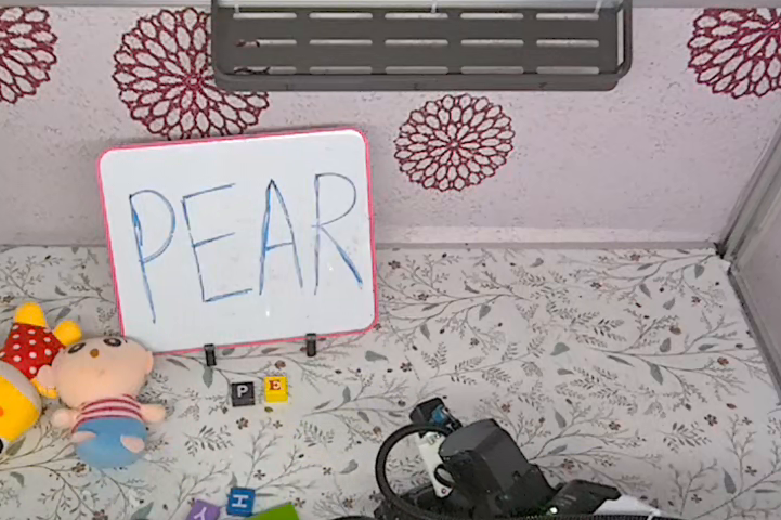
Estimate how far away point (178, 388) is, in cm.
107.8
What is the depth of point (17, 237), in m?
1.260
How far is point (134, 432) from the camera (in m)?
0.967
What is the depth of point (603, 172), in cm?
118.0
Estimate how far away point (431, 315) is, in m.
1.160
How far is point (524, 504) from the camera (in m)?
0.691
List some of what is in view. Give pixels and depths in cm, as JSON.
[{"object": "pink framed whiteboard", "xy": [243, 238], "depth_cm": 106.2}]
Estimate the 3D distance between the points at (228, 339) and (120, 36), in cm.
41.1
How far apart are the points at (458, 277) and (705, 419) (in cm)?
38.6
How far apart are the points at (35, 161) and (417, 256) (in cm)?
57.8
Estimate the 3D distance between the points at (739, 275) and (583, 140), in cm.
36.9
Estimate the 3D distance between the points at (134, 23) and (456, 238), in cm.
57.7
